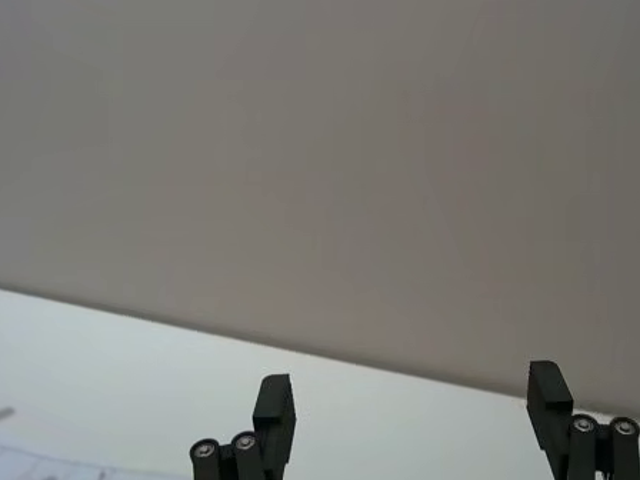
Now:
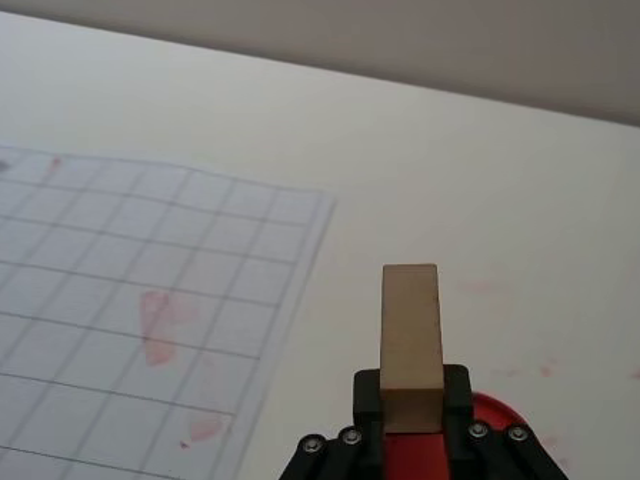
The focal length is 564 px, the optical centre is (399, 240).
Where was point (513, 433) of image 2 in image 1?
on the gripper
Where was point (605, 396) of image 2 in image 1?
out of view
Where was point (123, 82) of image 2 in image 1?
[168, 384]
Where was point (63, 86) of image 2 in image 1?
[114, 390]
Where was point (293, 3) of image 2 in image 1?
[321, 304]
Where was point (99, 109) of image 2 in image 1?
[145, 416]
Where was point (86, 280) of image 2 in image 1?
out of view
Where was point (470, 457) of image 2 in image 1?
on the gripper
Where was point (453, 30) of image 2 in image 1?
[462, 332]
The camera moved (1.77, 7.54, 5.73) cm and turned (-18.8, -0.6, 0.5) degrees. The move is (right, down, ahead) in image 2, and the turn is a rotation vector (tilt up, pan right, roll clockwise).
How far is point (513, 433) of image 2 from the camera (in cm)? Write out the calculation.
Same point in image 1: it moves with the camera, so can't triangulate
Estimated depth ≈ 14.4 cm
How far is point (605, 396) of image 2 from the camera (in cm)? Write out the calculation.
Same point in image 1: out of view, so can't triangulate
Estimated depth ≈ 25.8 cm
